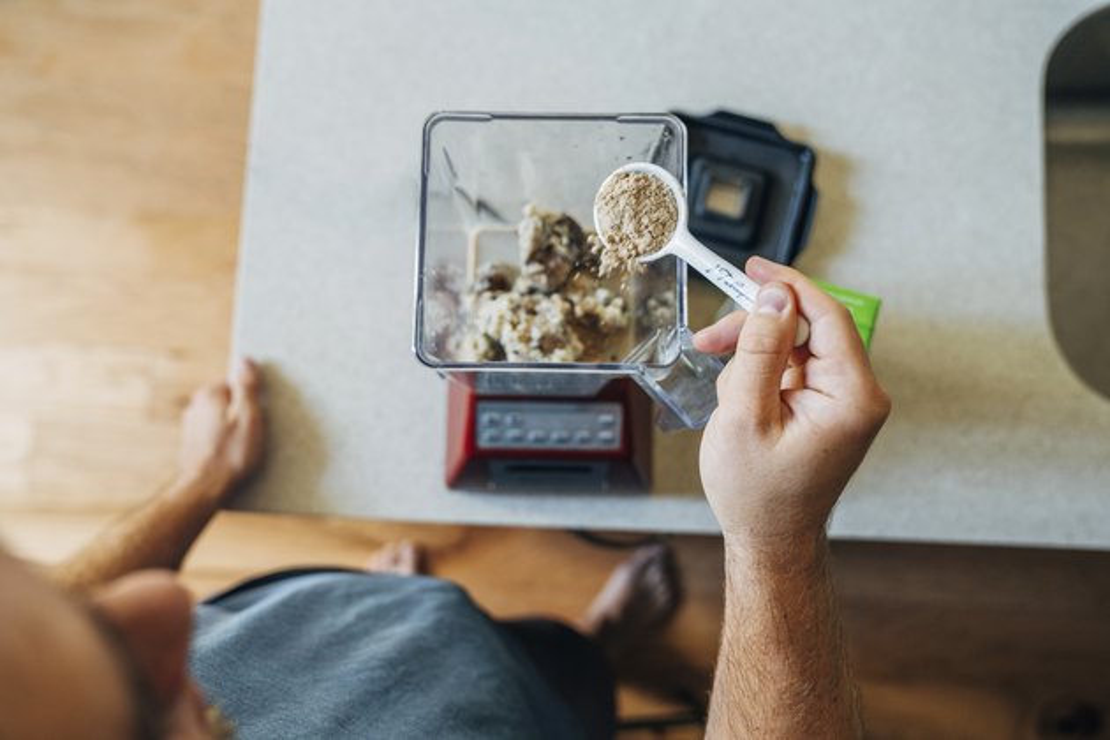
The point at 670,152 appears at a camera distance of 0.796 metres.
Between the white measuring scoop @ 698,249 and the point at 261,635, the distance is 0.389 metres.
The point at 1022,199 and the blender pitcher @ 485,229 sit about 0.386 metres from each other.
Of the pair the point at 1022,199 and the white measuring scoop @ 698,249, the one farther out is the point at 1022,199.
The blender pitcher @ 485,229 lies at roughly 0.854 metres from the camera.
